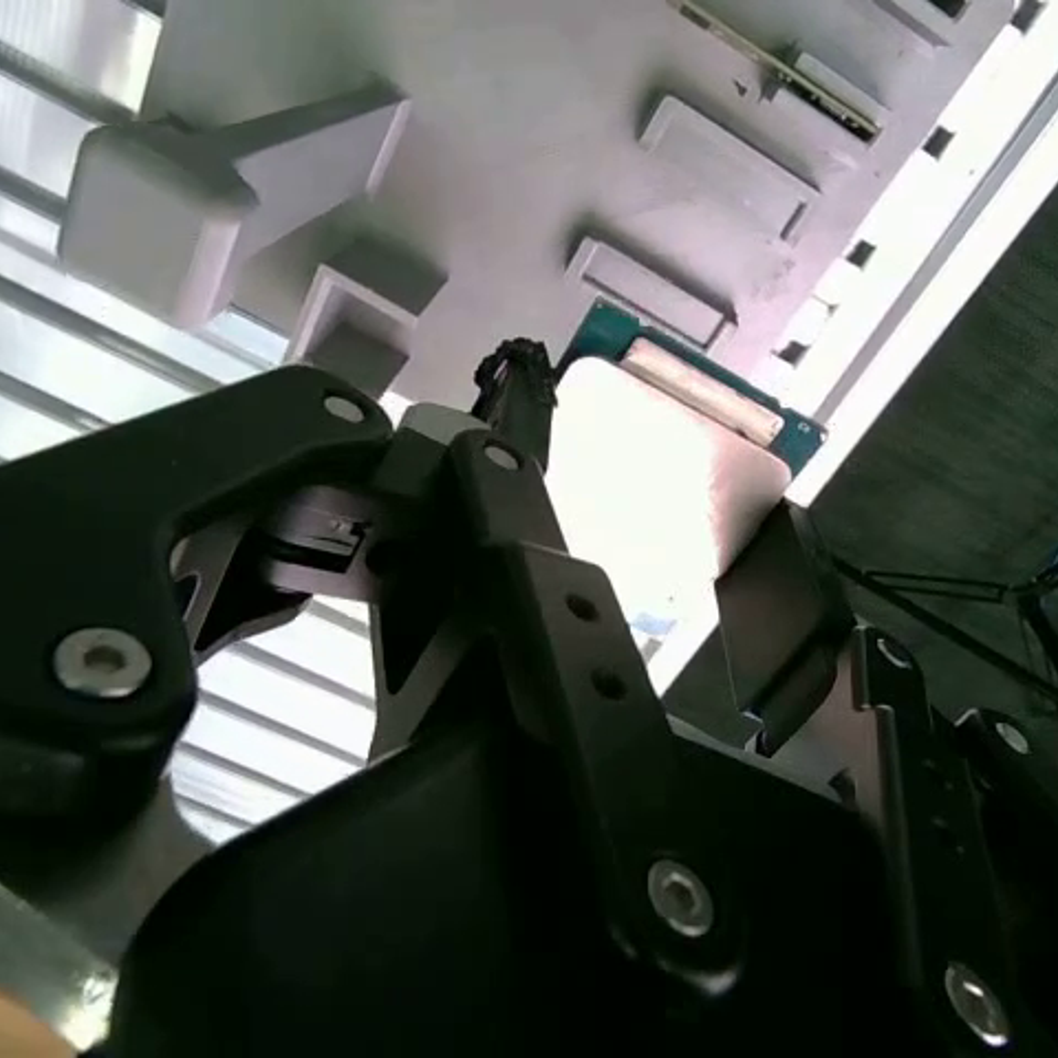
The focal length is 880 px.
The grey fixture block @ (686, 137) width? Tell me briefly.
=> About 1.7 centimetres.
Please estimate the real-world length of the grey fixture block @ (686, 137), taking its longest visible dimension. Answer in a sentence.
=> That's around 5.5 centimetres.
